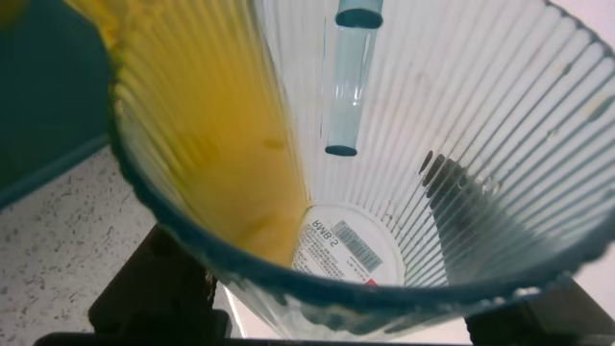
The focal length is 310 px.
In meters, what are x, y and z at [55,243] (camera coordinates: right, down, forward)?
(-0.136, 0.036, 0.168)

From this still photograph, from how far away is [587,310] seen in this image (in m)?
0.068

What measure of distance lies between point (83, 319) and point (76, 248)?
4.8 cm

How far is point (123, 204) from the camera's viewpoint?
0.691 feet

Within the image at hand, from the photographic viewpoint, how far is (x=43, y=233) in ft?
0.527

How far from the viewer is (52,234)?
16.5 centimetres

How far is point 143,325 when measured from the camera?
0.061 m

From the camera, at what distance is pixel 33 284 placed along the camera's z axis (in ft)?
0.523

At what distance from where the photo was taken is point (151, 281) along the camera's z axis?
2.80 inches

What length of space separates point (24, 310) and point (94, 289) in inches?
1.63

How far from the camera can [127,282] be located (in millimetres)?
70

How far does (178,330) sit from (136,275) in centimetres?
1.9

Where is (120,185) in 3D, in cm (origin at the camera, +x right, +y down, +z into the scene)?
(-12.3, 0.6, 20.6)

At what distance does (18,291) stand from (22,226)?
1.31 inches

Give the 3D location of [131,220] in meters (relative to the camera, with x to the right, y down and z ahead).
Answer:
(-0.123, 0.031, 0.219)

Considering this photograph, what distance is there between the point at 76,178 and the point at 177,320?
0.503 feet

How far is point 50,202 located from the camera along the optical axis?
0.530 ft

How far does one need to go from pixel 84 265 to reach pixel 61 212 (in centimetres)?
3.9
